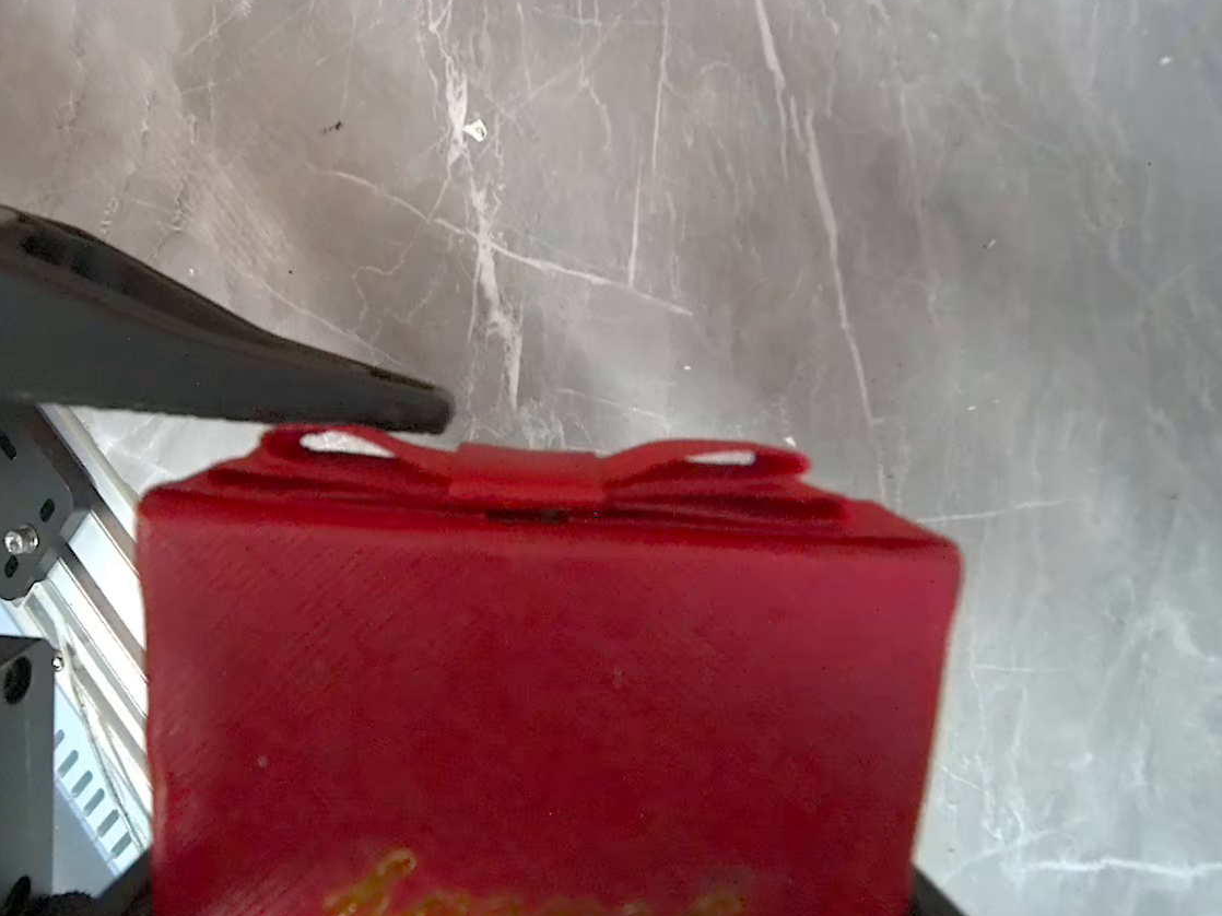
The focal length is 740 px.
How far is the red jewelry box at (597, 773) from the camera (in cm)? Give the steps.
True size ≈ 7.2 cm
Edge pixels: (153, 773), (925, 773)
Apparent size = 925 - 153 = 772 px
Depth = focal length * true size / apparent size = 740 * 7.2 / 772 = 6.9 cm
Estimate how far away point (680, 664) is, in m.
0.067
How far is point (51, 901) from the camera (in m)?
0.144
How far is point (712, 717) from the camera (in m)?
0.068
